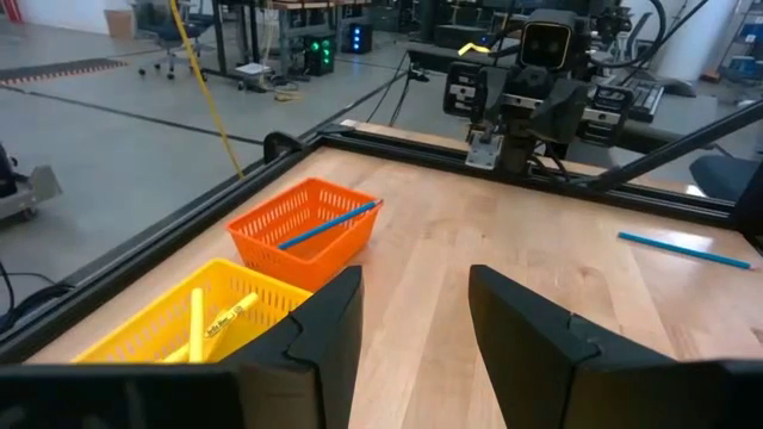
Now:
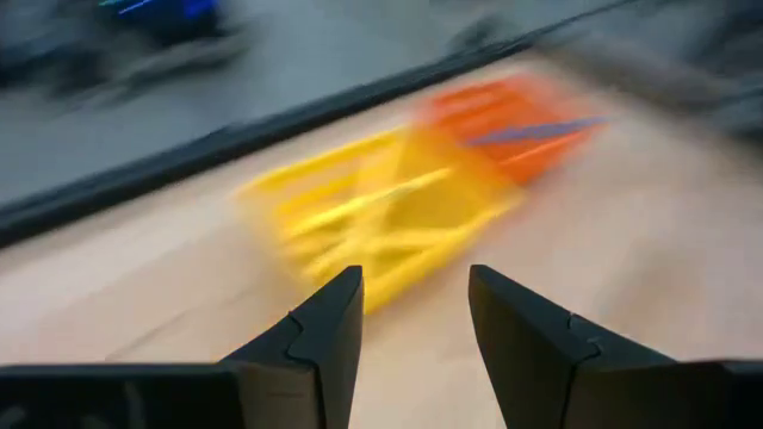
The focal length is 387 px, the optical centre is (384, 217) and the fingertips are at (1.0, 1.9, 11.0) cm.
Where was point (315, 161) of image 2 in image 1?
[131, 322]
